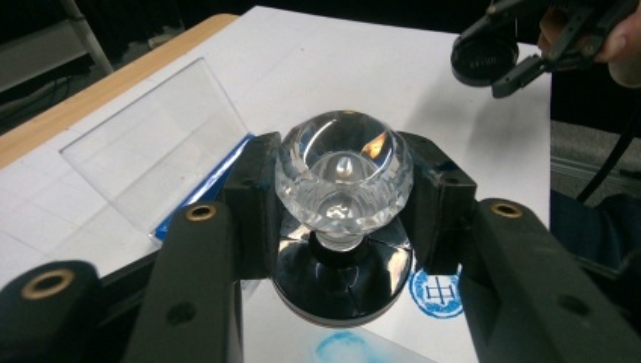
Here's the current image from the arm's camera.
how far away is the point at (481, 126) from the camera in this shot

Relative to the camera, the point at (481, 126) sits at a depth of 13.8 inches.

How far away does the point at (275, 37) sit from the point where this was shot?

The point at (275, 37) is at a depth of 20.6 inches.

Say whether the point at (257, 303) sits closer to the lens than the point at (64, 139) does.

yep

